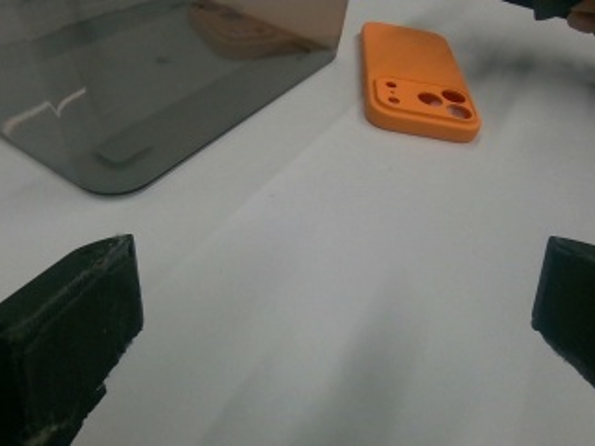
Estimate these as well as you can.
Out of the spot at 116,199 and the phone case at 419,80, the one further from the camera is the phone case at 419,80.
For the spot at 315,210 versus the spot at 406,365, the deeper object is the spot at 315,210.
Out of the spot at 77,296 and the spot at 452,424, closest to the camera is the spot at 77,296.
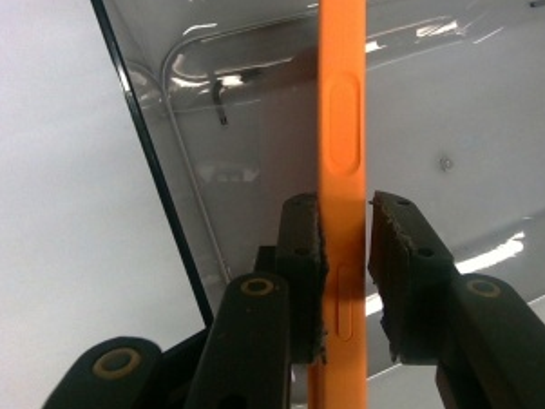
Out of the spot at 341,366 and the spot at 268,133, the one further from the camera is the spot at 268,133.
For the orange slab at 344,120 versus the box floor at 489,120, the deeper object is the box floor.
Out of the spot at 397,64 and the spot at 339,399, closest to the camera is the spot at 339,399.
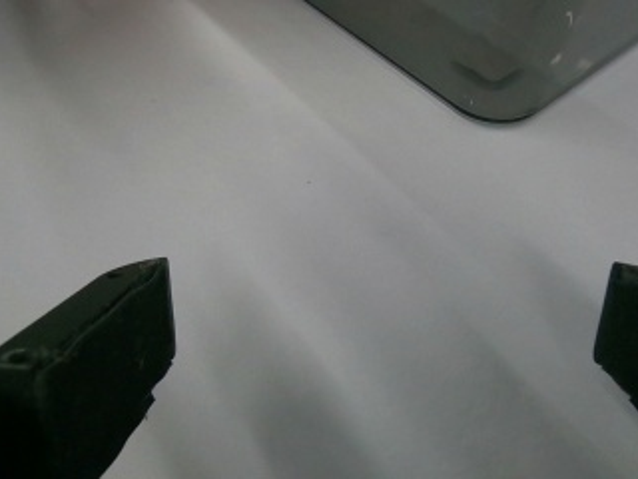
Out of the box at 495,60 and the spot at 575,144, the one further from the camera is the box at 495,60.
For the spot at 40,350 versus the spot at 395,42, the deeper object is the spot at 395,42.
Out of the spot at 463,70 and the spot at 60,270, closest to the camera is the spot at 60,270.
